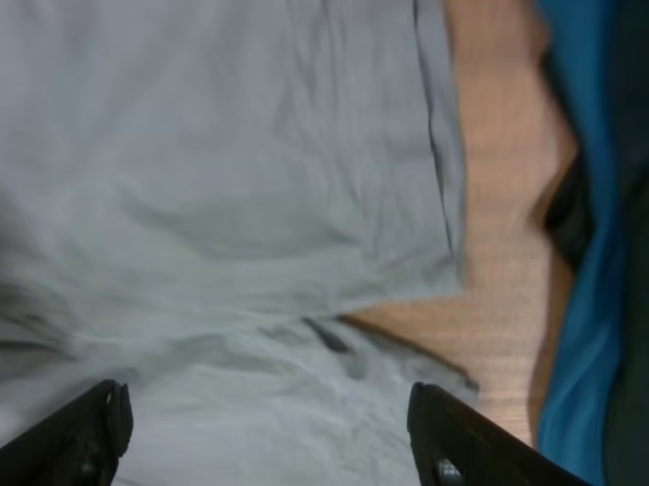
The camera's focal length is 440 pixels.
Left or right of the gripper: the dark-blue garment at (580, 362)? Format: JSON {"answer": "right"}
